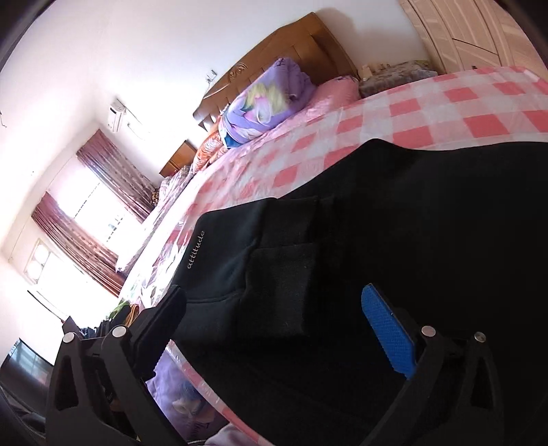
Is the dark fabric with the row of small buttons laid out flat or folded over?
Folded over
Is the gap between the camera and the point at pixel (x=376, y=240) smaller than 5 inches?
No
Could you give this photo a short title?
Dark clothing on a bed
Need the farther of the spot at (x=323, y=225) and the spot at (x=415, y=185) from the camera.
The spot at (x=323, y=225)
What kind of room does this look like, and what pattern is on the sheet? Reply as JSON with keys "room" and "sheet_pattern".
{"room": "bedroom", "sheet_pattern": "pink and white checks"}
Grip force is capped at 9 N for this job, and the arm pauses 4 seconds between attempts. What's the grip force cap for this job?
9 N
